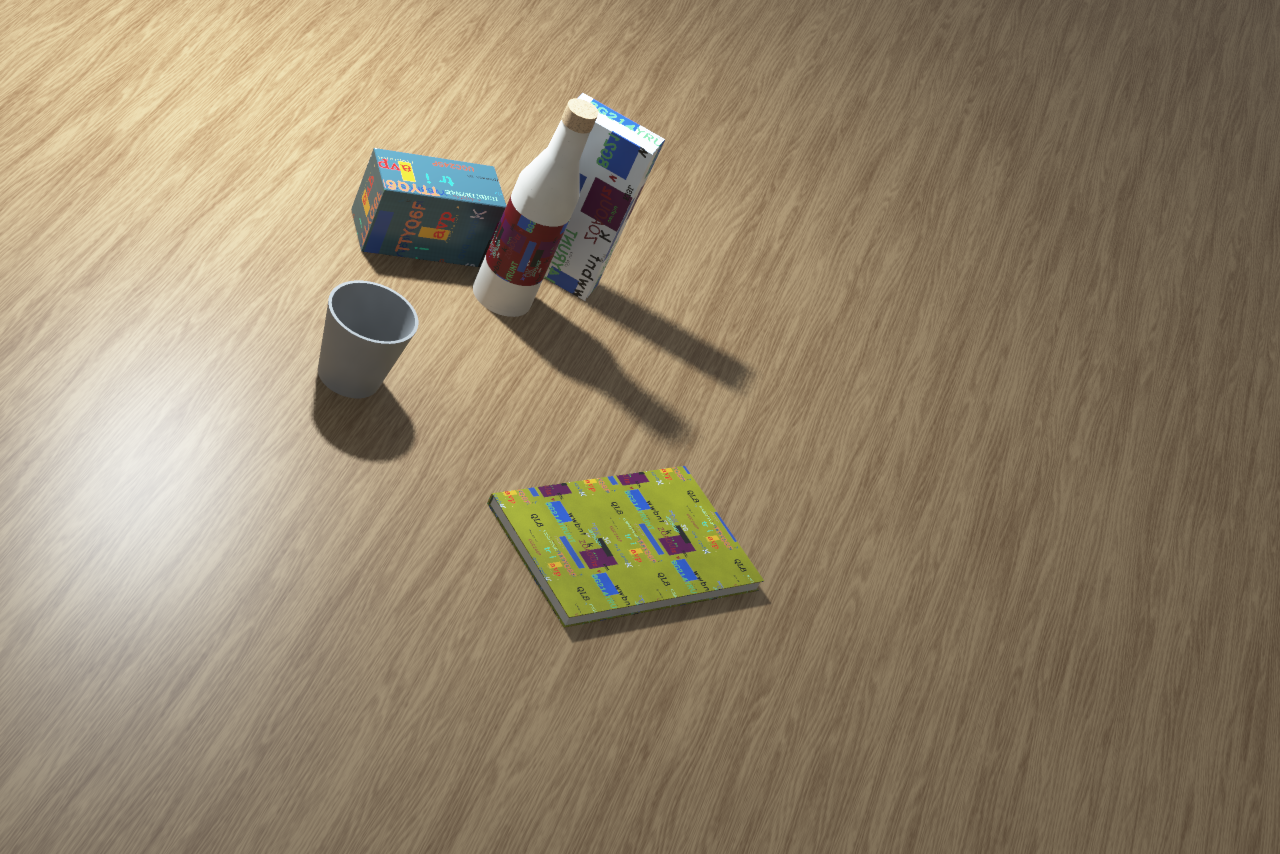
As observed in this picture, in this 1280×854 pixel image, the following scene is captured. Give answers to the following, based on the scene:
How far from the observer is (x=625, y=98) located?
2.549m

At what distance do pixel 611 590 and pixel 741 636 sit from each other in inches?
5.02

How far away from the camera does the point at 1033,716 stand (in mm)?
2034

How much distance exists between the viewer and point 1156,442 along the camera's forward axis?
243.8cm

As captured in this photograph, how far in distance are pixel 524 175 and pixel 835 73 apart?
788 millimetres

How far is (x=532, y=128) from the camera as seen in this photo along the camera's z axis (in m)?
2.433

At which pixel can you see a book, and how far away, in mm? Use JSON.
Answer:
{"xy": [624, 544], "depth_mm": 1977}

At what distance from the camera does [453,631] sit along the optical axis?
72.58 inches

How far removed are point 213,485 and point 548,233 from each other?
0.432 m

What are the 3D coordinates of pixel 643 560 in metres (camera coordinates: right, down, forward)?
(0.003, 0.117, 1.971)

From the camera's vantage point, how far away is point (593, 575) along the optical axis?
1.934m

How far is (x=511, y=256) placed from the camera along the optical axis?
2.131 m

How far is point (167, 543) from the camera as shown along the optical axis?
1.797m

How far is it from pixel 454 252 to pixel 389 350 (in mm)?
255

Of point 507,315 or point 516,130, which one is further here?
point 516,130

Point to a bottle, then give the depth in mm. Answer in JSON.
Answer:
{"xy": [535, 218], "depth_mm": 2100}

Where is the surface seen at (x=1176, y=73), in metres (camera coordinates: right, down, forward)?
(0.749, -0.494, 3.140)

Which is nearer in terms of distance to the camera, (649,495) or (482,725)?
(482,725)

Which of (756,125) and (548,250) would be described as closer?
(548,250)
